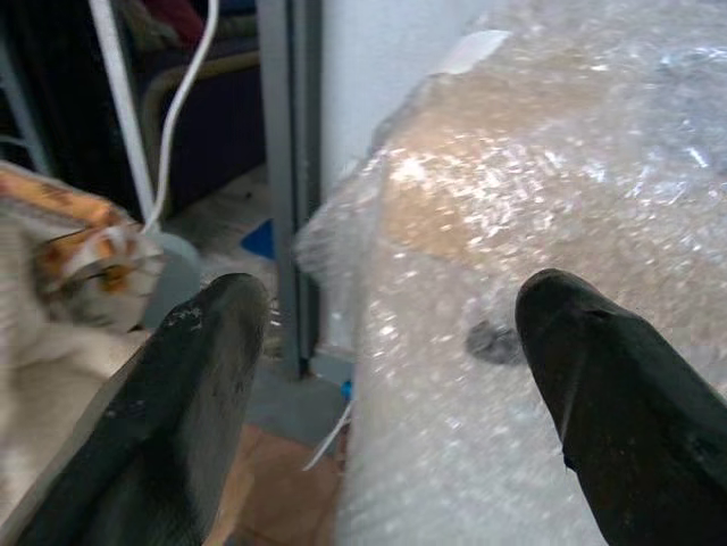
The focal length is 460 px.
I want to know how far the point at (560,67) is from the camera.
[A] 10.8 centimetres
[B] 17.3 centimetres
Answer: B
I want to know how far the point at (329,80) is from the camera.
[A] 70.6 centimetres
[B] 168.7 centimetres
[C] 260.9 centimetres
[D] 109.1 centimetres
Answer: A
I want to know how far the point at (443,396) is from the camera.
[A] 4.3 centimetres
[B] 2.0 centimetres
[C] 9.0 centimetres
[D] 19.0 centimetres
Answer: D
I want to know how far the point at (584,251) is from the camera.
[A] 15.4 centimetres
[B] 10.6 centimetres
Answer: A
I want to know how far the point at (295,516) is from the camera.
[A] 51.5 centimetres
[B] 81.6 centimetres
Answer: B
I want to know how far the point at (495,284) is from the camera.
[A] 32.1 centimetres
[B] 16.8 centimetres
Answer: B
